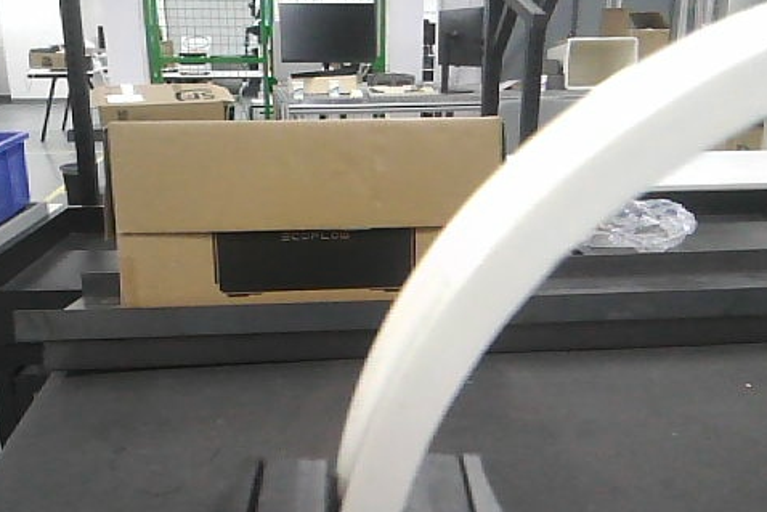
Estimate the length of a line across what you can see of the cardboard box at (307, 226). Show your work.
Physical size ~ 21.7 cm
Edge pixels: (306, 120), (308, 300)
Size in pixels = sqrt((308 - 306)**2 + (300 - 120)**2) = 180 px
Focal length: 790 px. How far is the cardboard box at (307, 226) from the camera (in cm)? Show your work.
Depth = focal length * physical size / size in pixels = 790 * 21.7 / 180 = 95.2 cm
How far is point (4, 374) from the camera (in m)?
1.45
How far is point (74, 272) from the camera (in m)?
1.58
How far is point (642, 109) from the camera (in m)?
0.08
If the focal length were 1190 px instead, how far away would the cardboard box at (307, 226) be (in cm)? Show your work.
Depth = focal length * physical size / size in pixels = 1190 * 21.7 / 180 = 143.5 cm
